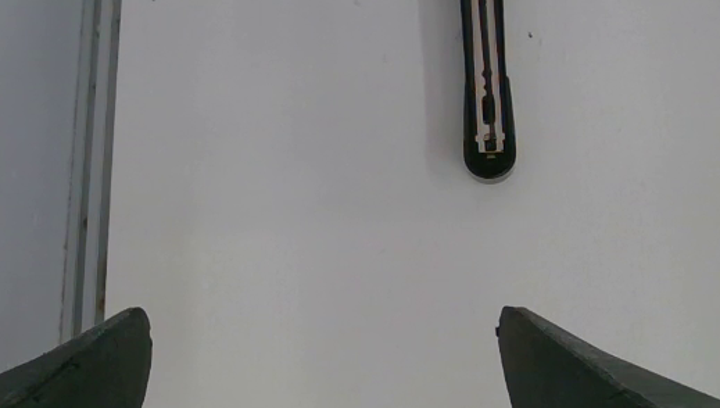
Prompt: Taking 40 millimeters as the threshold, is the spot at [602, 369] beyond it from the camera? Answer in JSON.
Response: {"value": true}

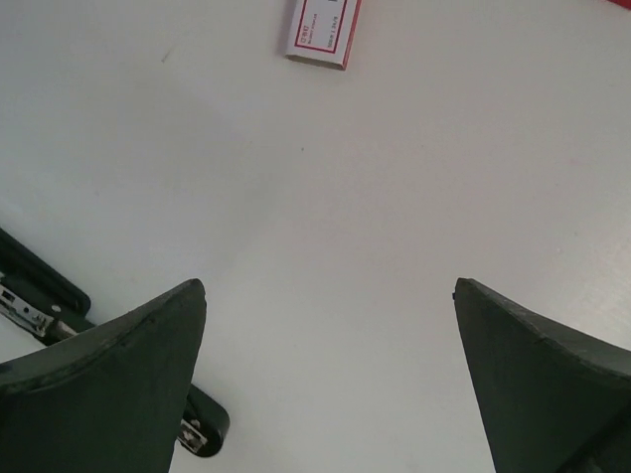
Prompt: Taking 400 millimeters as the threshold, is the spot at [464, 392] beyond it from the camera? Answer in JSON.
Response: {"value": false}

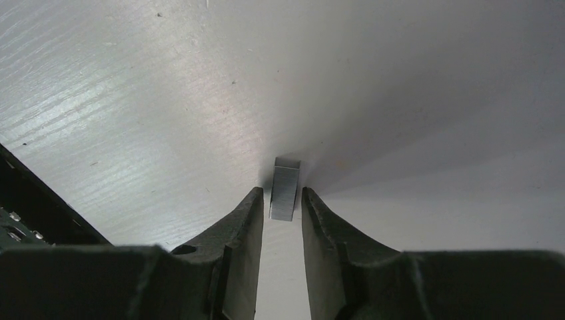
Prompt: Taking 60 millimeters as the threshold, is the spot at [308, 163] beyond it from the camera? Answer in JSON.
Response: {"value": true}

